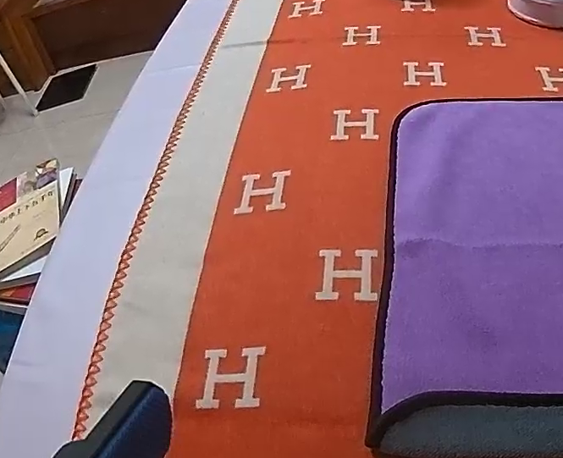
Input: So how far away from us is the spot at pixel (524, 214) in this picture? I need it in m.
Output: 0.388
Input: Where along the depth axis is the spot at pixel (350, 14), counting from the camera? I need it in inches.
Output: 25.9
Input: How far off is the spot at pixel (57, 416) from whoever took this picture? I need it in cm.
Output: 36.6
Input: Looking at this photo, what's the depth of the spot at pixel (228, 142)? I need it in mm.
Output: 526
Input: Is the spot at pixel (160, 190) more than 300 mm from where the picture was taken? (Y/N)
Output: Y.
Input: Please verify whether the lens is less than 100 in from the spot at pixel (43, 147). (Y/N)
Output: Y.
